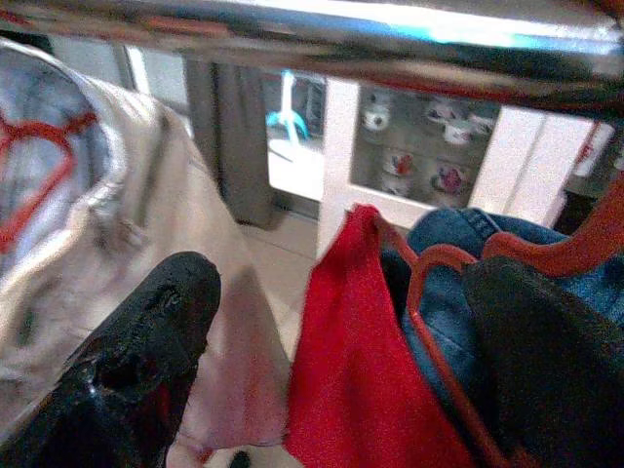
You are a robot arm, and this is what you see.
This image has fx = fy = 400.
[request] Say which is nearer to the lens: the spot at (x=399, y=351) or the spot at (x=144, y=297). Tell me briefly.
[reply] The spot at (x=144, y=297) is closest.
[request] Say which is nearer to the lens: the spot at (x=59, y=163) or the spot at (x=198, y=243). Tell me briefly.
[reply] The spot at (x=59, y=163) is closest.
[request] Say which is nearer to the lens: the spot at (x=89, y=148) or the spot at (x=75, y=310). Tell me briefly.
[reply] The spot at (x=75, y=310) is closest.
